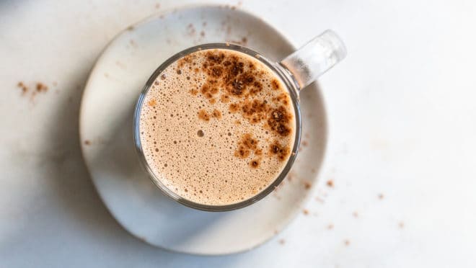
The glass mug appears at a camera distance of 35.1 cm.
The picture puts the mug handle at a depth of 34.9 cm.
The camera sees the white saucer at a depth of 36.8 cm.
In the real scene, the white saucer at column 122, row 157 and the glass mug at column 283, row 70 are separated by 10.0 cm, point to point.
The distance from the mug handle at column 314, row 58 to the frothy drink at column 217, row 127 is 6.2 cm.
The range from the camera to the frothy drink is 35.4 cm.
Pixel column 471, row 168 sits 42.0 cm from the camera.
